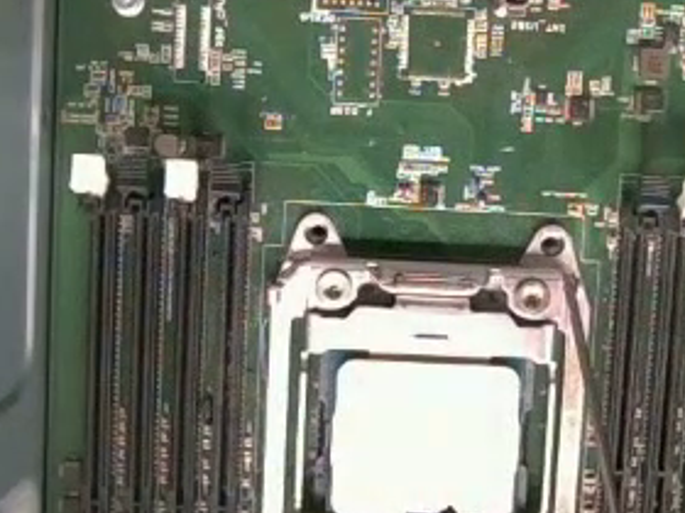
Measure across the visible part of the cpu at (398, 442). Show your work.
Actual size ≈ 4.6 cm
Edge pixels: (328, 440), (519, 446)
Size in pixels = √((519 - 328)² + (446 - 440)²) = 191 px
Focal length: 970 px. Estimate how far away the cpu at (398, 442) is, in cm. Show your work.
Distance = focal length · actual size / size in pixels = 970 · 4.6 / 191 = 23.4 cm
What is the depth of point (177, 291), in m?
0.234
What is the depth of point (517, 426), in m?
0.232
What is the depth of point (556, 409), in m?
0.238
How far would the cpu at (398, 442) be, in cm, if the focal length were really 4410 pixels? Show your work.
Distance = focal length · actual size / size in pixels = 4410 · 4.6 / 191 = 106.2 cm
